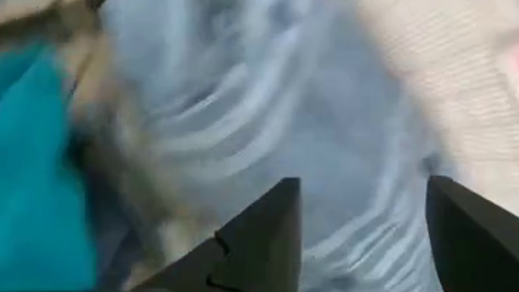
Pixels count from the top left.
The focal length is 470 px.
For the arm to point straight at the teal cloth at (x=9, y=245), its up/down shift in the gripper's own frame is 0.07 m down.
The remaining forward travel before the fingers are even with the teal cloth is 0.08 m.
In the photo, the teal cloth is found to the left of the gripper.
